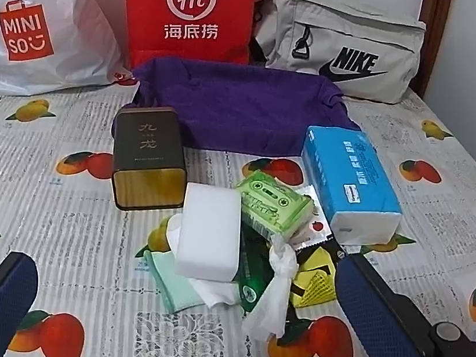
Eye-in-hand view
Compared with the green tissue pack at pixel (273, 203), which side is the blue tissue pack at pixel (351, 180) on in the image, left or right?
right
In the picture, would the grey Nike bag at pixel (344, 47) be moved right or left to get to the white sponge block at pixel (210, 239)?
left
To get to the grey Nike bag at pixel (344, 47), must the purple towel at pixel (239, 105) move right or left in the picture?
right
